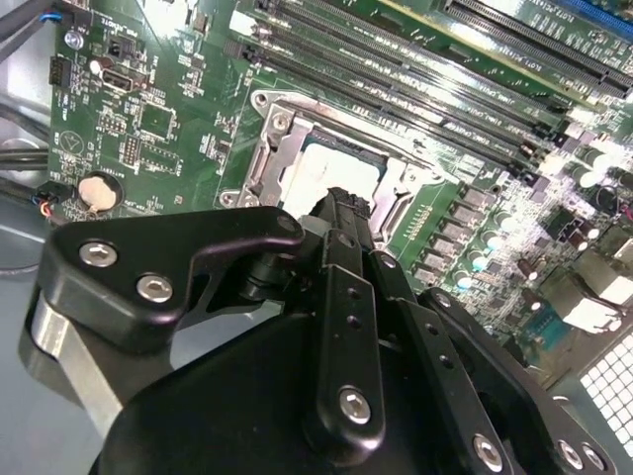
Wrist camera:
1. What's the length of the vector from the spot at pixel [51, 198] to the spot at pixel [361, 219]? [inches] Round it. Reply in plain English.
Straight-line distance, the spot at pixel [51, 198] to the spot at pixel [361, 219]: 6 in.
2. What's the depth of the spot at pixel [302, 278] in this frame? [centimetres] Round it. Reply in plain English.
In this image, the depth of the spot at pixel [302, 278] is roughly 11 cm.
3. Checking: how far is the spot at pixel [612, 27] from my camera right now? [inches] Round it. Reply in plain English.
Along the camera's viewing axis, the spot at pixel [612, 27] is 6 in out.
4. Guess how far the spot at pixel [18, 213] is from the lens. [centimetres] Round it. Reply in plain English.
From where the picture was taken, the spot at pixel [18, 213] is about 23 cm away.
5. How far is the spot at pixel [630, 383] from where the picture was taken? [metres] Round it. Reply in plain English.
In this image, the depth of the spot at pixel [630, 383] is roughly 0.19 m.
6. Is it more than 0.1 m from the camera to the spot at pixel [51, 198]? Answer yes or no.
Yes
